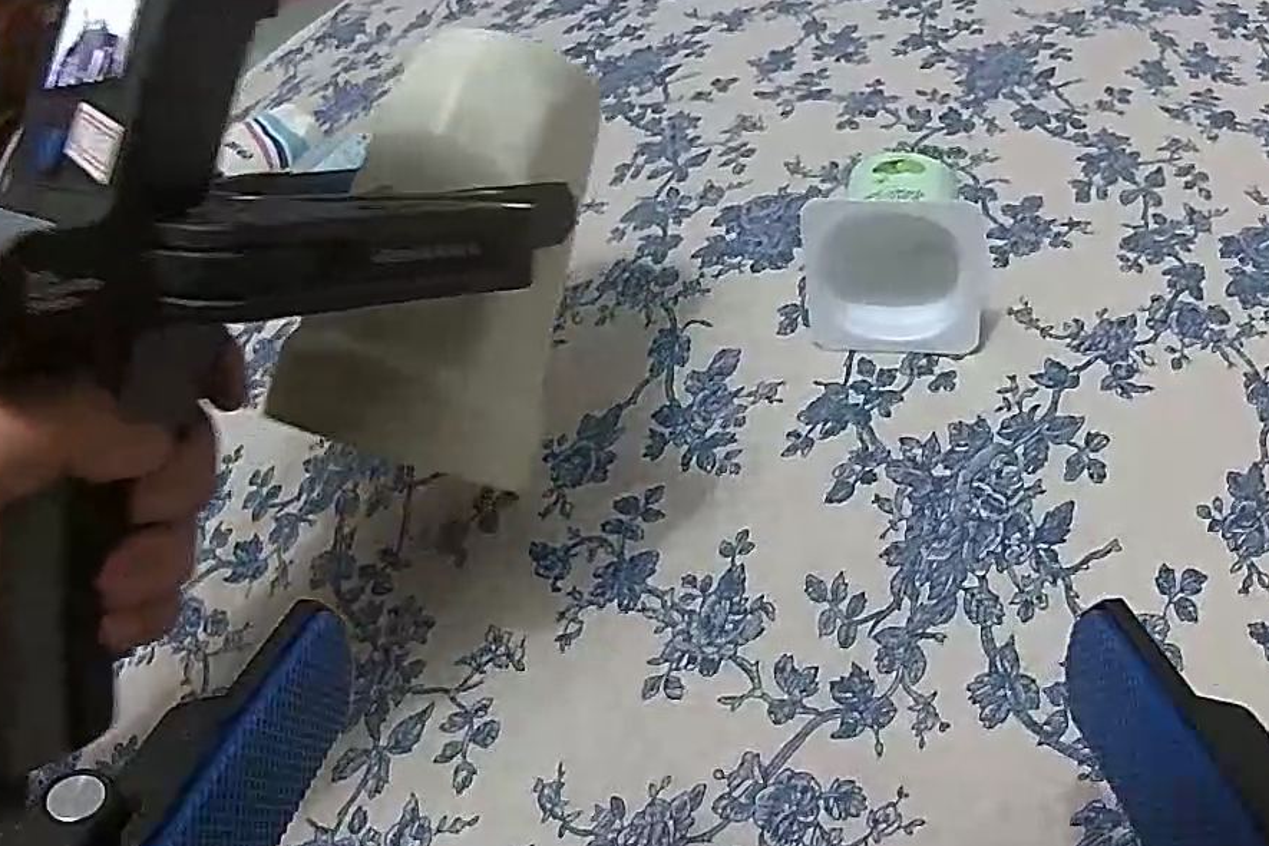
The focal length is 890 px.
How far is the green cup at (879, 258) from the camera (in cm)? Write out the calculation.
True size ≈ 6.5 cm
Opposite edges: (803, 258), (988, 258)
Size in pixels = 988 - 803 = 185 px
Depth = focal length × true size / size in pixels = 890 × 6.5 / 185 = 31.3 cm
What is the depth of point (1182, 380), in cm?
28.7
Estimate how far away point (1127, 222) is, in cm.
35.5
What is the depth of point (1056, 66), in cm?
46.5
